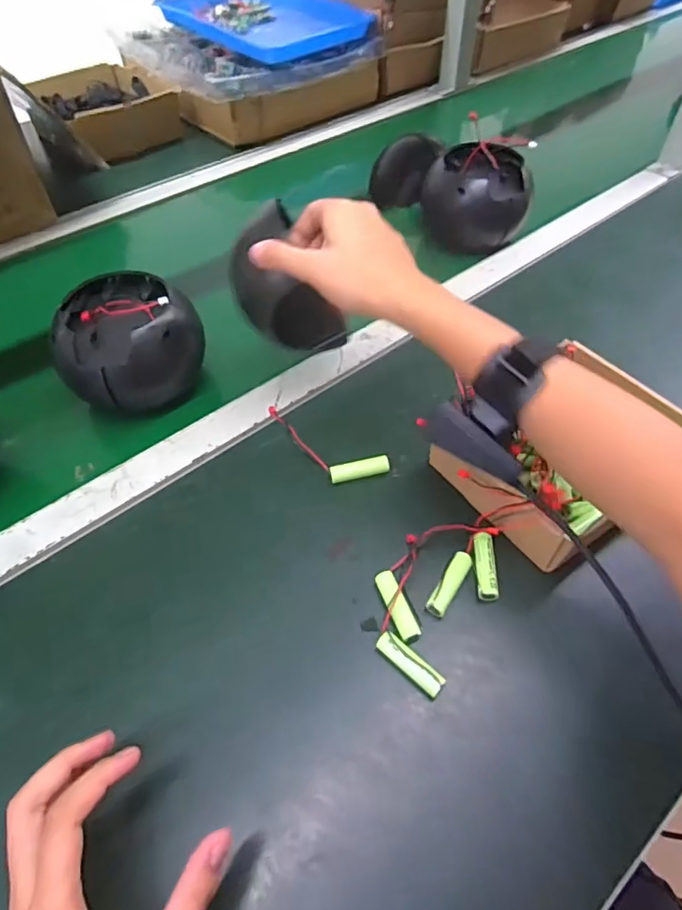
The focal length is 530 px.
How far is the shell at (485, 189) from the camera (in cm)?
65.3
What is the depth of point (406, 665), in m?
0.345
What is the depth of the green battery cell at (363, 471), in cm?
44.9
